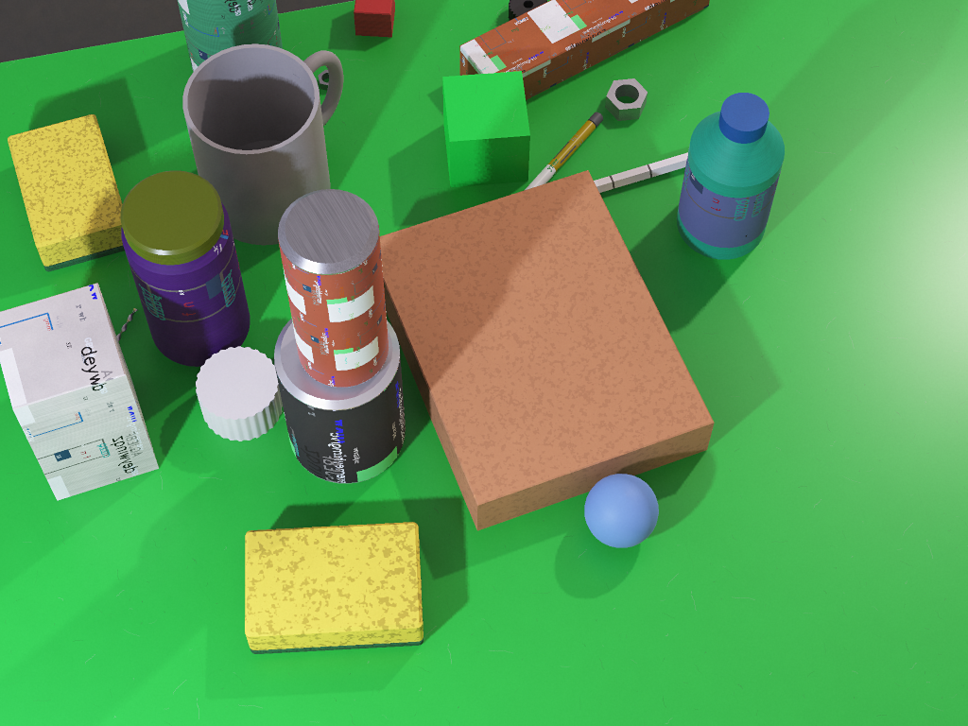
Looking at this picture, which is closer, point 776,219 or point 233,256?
point 233,256

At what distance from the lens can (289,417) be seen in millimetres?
1095

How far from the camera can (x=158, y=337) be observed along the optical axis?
1.16 m

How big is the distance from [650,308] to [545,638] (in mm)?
223

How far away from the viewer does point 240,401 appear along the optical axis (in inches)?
44.83

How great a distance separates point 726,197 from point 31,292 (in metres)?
0.46

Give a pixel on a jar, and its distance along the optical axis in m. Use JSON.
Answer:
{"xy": [184, 266], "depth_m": 1.078}

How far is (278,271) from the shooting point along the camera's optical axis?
122.0 centimetres

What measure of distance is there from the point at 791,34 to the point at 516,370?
1.196 ft

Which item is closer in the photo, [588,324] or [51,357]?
[51,357]

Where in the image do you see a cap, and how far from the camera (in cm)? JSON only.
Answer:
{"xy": [239, 393], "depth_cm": 114.1}

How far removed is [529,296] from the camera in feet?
3.82

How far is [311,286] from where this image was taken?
0.95 metres

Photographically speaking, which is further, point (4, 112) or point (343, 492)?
point (4, 112)

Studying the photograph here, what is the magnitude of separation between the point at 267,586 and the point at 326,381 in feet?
0.43

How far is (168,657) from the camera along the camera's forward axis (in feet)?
3.58

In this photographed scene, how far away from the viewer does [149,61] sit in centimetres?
130.4

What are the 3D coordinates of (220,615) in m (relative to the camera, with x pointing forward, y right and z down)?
(1.103, -0.160, 0.154)

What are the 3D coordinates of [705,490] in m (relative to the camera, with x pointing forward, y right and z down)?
(1.145, 0.140, 0.080)
